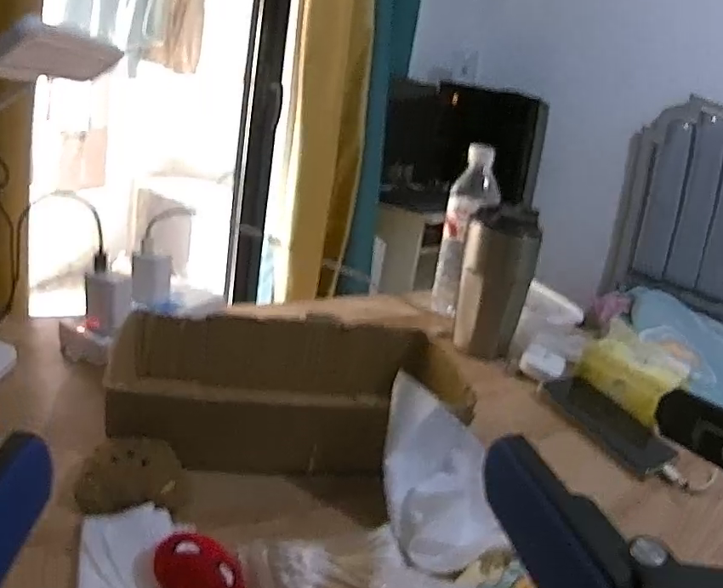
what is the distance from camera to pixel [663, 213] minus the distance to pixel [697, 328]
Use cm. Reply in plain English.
From the viewpoint, pixel [663, 213] is farther than pixel [697, 328] by approximately 39 centimeters.

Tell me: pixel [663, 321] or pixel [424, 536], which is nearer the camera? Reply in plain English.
When pixel [663, 321] and pixel [424, 536] are compared by distance to the camera, the closer is pixel [424, 536].

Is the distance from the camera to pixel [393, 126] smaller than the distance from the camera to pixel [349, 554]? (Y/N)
N

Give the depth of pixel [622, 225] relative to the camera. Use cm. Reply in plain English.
The distance from the camera to pixel [622, 225] is 209 centimeters.

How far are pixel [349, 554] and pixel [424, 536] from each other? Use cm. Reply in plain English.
The segment joining pixel [349, 554] and pixel [424, 536] has a length of 5 centimeters.

